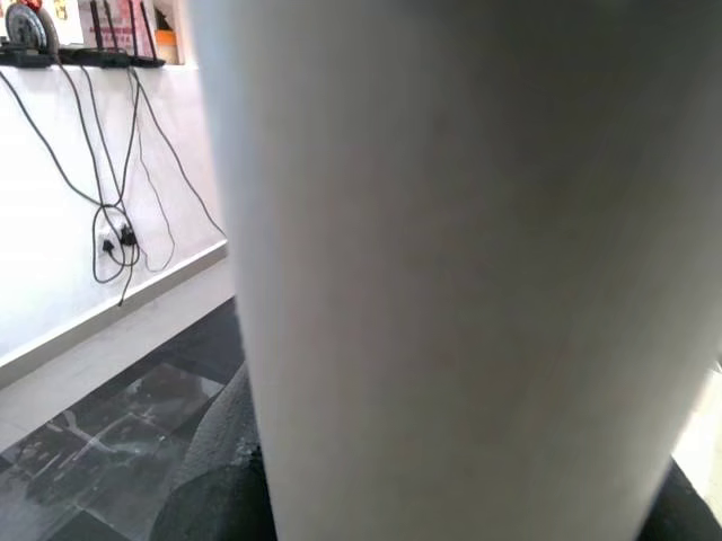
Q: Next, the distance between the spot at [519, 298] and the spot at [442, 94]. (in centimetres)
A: 2.1 centimetres
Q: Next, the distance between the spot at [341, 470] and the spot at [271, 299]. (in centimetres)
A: 2.4 centimetres
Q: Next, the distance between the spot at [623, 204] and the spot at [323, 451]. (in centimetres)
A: 4.4 centimetres
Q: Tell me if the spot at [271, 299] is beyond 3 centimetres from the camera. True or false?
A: true
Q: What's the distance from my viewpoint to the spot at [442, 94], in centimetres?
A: 3.9 centimetres
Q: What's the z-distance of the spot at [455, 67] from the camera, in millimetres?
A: 38 millimetres
